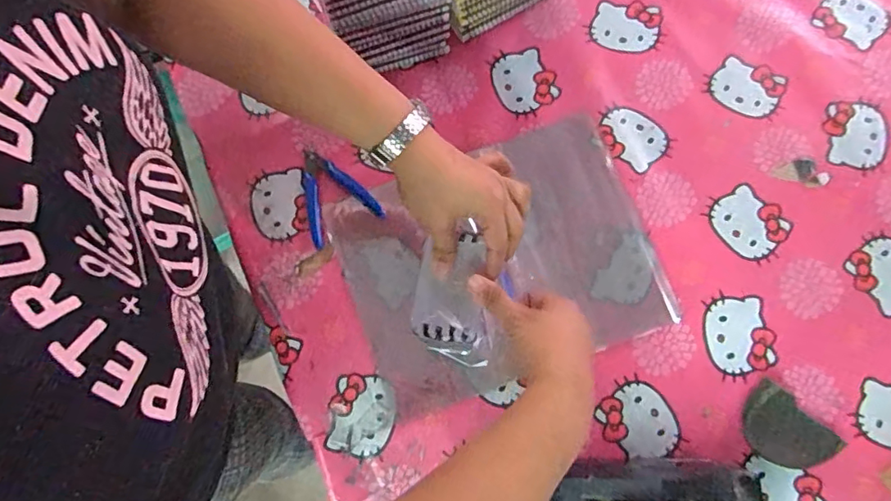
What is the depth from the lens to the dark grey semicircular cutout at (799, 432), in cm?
53.6
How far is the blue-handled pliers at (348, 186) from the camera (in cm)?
61.6
